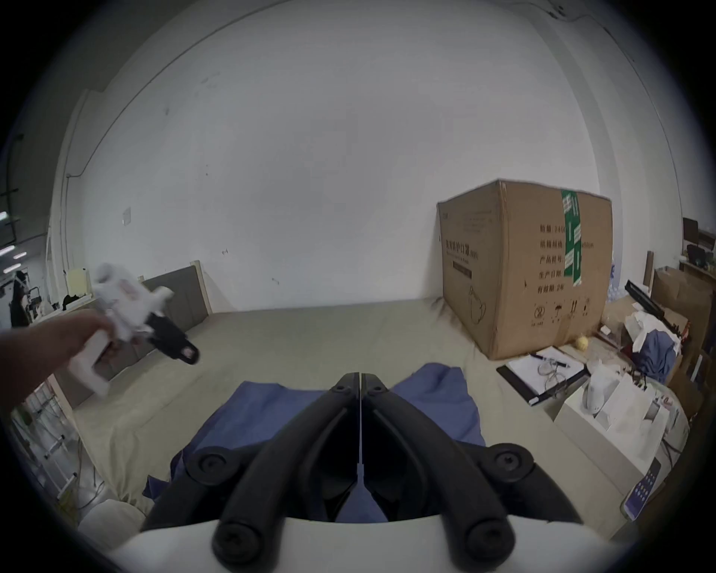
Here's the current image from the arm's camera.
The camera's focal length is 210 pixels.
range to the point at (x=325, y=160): 97.5 cm
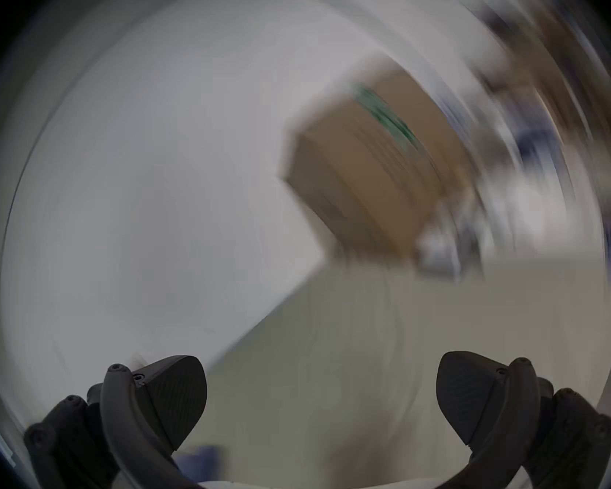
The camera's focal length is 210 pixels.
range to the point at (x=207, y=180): 104.3 cm
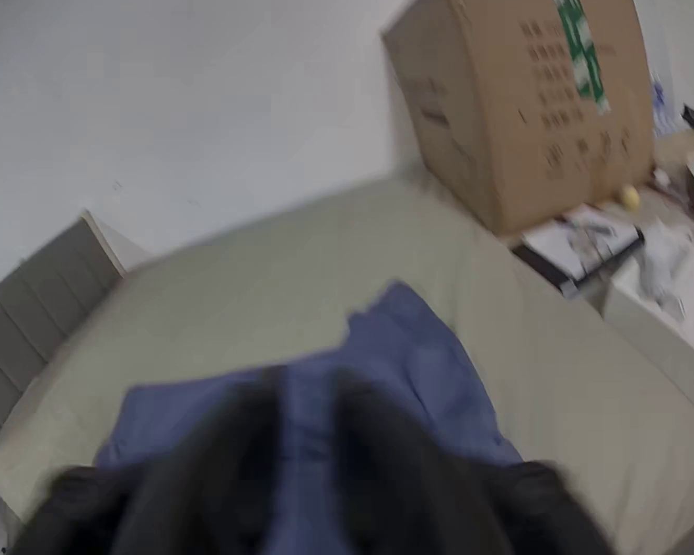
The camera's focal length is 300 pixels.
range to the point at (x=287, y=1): 69.9 cm
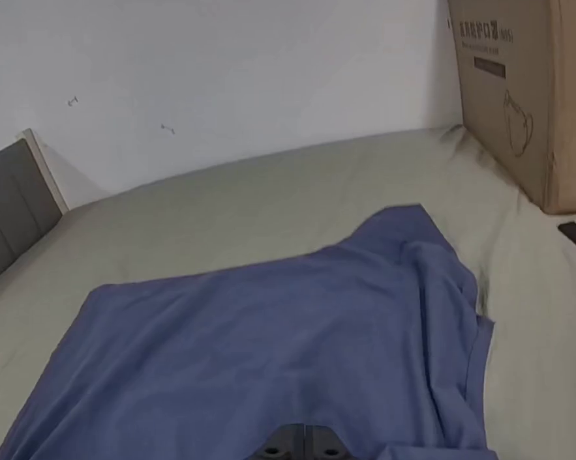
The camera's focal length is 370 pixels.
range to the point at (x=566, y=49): 39.3 cm
